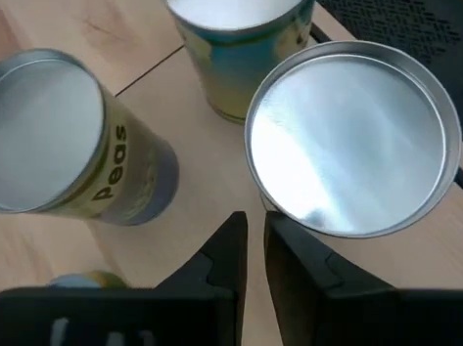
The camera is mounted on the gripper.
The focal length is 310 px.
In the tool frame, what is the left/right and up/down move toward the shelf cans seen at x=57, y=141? left by 7.4 cm, up by 2.6 cm
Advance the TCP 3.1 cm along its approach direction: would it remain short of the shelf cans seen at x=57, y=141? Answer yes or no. no
